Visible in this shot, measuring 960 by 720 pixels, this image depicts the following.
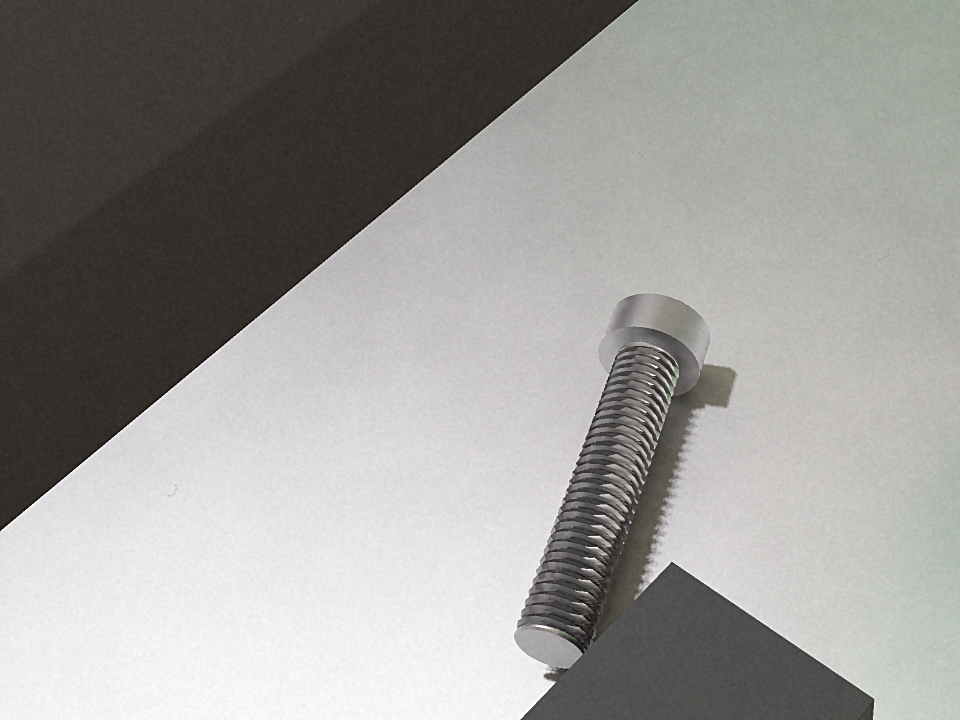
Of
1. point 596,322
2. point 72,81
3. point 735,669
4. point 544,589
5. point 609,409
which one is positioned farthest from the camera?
point 72,81

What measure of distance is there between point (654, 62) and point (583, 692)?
232 mm

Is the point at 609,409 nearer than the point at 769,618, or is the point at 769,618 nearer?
the point at 769,618

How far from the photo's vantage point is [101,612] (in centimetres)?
29.3

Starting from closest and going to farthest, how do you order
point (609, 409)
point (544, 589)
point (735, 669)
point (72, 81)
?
point (735, 669) < point (544, 589) < point (609, 409) < point (72, 81)

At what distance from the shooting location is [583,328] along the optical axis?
32.5cm

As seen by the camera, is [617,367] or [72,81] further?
[72,81]

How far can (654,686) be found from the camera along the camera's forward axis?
228mm

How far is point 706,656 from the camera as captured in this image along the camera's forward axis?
0.230 m

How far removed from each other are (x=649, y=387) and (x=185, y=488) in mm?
120

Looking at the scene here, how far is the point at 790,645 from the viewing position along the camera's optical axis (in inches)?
8.96

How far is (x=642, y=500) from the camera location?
0.285m

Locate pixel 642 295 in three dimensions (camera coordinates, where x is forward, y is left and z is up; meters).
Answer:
(0.294, -0.038, 0.015)

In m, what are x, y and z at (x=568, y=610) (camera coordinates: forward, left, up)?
(0.247, -0.018, -0.050)

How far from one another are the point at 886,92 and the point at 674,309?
0.124 meters

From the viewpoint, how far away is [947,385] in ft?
0.950

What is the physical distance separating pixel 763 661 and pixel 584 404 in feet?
0.313

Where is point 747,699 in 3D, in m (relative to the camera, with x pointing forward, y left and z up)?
(0.222, -0.048, -0.061)

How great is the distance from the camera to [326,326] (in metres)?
0.344

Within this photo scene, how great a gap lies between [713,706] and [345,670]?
0.280 ft

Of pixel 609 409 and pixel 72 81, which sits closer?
pixel 609 409

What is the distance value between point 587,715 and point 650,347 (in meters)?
0.094

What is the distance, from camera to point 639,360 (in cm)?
28.8
